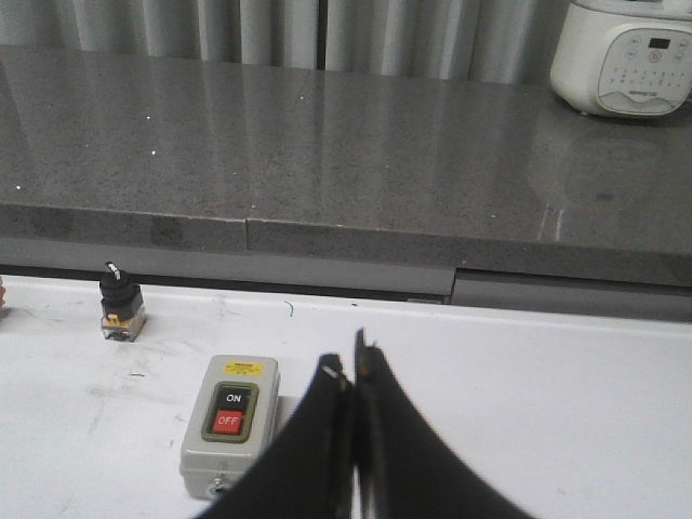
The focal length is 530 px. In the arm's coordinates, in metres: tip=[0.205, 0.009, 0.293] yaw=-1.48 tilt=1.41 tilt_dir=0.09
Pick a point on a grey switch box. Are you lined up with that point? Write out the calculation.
Grey switch box: at (229, 425)
Going straight down, the gripper lands: below the picture
Gap right in the picture ≈ -0.080 m
Gap up in the picture ≈ 0.176 m
Picture right, in the arm's axes = (cos(yaw), sin(yaw)) = (cos(-1.48), sin(-1.48)) = (0.091, -0.996)
Picture up, in the arm's axes = (-sin(yaw), cos(yaw)) = (0.996, 0.091)
Move = gap right · picture right + gap up · picture up = -0.080 · (0.091, -0.996) + 0.176 · (0.996, 0.091) = (0.168, 0.096) m
Goal = tip + move = (0.205, 0.009) + (0.168, 0.096) = (0.373, 0.105) m
Length of the move = √(0.168² + 0.096²) = 0.193 m
Lined up (within 0.02 m)? 0.193 ≥ 0.02, so no
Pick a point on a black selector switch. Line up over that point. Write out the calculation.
Black selector switch: at (120, 302)
Going straight down, the gripper lands: below the picture
Gap right in the picture ≈ -0.206 m
Gap up in the picture ≈ 0.314 m
Picture right, in the arm's axes = (cos(yaw), sin(yaw)) = (cos(-1.48), sin(-1.48)) = (0.091, -0.996)
Picture up, in the arm's axes = (-sin(yaw), cos(yaw)) = (0.996, 0.091)
Move = gap right · picture right + gap up · picture up = -0.206 · (0.091, -0.996) + 0.314 · (0.996, 0.091) = (0.294, 0.234) m
Goal = tip + move = (0.205, 0.009) + (0.294, 0.234) = (0.499, 0.243) m
Length of the move = √(0.294² + 0.234²) = 0.376 m
Already lined up (within 0.02 m)? 0.376 ≥ 0.02, so no
